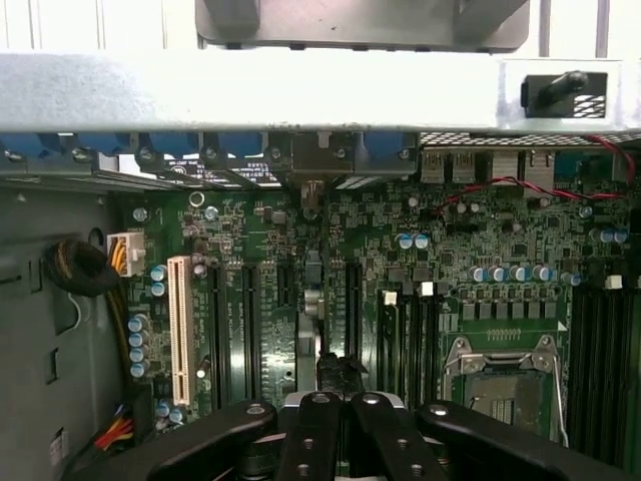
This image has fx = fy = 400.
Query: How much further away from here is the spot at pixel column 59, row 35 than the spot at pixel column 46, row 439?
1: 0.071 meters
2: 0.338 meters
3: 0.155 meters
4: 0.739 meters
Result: 1
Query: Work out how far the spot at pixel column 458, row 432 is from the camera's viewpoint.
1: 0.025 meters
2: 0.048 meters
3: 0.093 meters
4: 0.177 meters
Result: 3
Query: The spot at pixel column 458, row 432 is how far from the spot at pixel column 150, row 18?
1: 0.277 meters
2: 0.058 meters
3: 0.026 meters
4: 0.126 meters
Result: 1
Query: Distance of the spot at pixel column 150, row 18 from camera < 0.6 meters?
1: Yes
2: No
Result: 1
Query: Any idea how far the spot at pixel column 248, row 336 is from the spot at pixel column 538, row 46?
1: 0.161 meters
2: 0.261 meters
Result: 2
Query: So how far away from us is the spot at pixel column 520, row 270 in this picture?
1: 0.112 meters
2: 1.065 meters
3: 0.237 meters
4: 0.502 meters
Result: 3
